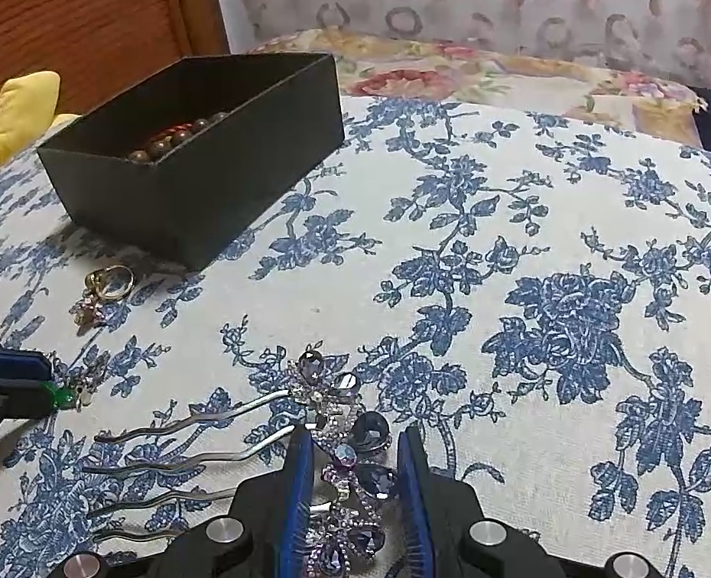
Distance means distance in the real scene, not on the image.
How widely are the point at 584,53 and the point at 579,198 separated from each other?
192.6cm

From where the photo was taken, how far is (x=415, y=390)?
148 mm

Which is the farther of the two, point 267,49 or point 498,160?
point 267,49

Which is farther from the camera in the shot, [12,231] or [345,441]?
[12,231]

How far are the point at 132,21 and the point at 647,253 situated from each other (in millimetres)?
1293

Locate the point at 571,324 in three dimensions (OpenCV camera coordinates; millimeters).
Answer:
(78, 12, 158)

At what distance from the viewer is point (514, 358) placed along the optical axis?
151mm

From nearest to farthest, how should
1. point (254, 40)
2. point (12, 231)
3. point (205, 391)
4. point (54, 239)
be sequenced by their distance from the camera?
1. point (205, 391)
2. point (54, 239)
3. point (12, 231)
4. point (254, 40)

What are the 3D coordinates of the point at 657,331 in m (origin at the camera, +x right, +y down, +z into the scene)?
(0.113, 0.014, 0.150)

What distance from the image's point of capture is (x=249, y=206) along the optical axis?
8.67 inches

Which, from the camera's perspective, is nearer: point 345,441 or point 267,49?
point 345,441

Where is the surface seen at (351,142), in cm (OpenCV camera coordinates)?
(-0.2, -8.8, 27.4)

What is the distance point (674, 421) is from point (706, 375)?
0.028 metres

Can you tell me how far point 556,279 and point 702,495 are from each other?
0.328 ft

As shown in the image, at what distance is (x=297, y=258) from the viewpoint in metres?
0.201

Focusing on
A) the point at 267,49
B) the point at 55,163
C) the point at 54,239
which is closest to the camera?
the point at 55,163

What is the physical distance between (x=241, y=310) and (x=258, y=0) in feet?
7.602

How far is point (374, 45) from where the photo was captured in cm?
127.7

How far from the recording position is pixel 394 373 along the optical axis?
0.154 metres

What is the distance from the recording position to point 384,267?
0.191 metres

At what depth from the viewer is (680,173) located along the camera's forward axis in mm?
224

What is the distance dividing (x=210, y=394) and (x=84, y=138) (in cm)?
19.5

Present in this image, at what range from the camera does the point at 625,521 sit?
0.346ft
